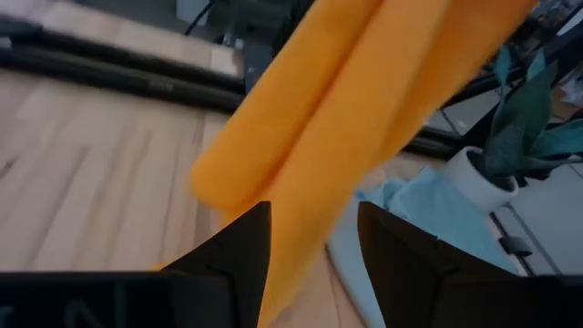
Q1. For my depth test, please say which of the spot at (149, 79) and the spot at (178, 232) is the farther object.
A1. The spot at (149, 79) is further away.

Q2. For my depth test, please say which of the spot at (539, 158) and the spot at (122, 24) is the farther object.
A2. The spot at (122, 24) is further away.

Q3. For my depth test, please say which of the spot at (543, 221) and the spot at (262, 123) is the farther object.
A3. The spot at (543, 221) is further away.

